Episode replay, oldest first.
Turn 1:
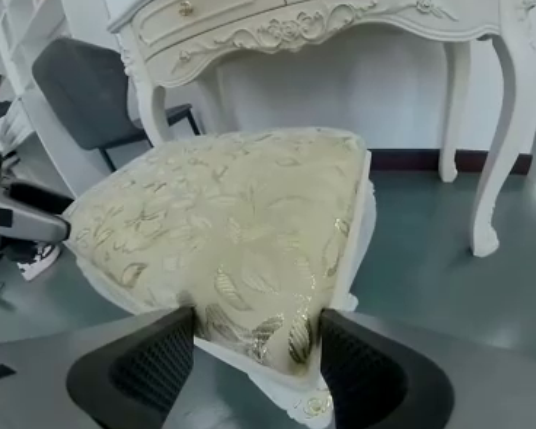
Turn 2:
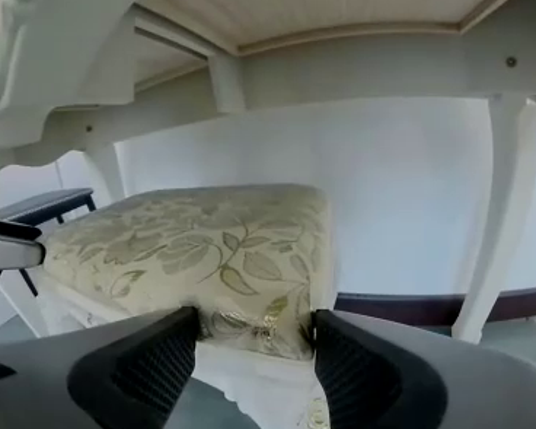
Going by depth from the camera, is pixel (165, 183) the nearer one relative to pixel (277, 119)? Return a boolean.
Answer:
false
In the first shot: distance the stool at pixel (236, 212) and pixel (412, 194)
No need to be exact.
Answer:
~843 mm
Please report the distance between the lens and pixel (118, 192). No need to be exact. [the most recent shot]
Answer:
~575 mm
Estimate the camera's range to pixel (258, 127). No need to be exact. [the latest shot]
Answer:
~450 mm
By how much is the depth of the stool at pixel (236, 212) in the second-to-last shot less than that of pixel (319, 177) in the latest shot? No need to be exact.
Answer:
327 mm
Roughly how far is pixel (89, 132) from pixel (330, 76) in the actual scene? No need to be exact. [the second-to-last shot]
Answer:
~954 mm
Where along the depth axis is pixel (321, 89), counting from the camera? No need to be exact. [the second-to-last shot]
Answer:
~771 mm
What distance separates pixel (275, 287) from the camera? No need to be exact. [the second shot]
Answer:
~100 mm
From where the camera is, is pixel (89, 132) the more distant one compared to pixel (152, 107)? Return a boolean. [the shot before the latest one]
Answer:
true
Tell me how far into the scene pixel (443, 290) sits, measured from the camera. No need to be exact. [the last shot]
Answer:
~449 mm
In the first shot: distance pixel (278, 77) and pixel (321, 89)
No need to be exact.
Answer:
~174 mm
